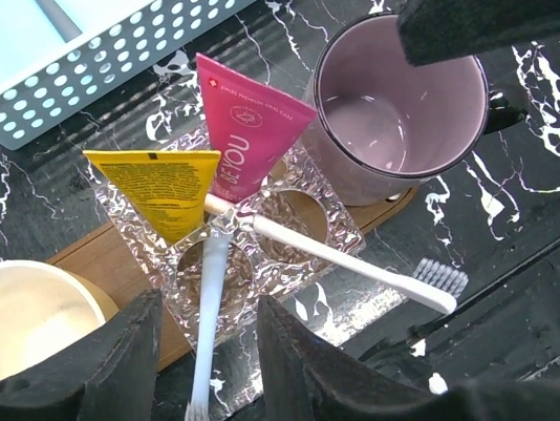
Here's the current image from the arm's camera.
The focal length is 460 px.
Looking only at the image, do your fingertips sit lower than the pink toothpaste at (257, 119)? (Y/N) Y
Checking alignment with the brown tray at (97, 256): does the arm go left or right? left
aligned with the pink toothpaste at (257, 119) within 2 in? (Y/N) Y
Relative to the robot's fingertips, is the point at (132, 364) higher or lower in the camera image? lower
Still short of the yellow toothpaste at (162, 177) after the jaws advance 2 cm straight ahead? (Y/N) Y
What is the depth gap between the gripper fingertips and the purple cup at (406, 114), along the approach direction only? about 17.2 cm
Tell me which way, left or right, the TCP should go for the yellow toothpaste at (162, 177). left
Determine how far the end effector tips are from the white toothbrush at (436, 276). about 9.6 cm
